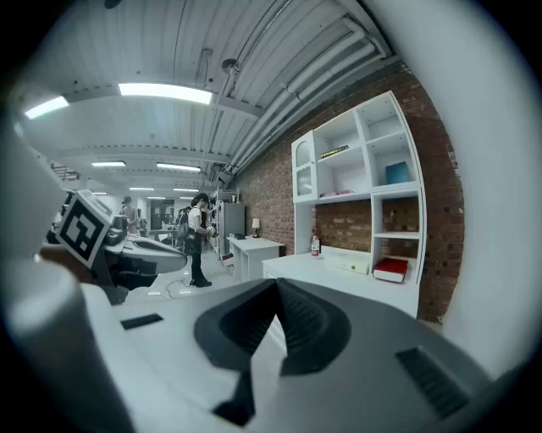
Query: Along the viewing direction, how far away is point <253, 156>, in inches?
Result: 111.4 inches
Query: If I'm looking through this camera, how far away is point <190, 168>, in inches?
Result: 124.4 inches
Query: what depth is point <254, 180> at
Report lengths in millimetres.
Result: 2822 millimetres
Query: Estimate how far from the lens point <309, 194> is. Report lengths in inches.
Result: 41.9 inches
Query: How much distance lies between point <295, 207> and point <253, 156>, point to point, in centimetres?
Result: 216.4 centimetres
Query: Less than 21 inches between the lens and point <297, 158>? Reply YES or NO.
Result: NO
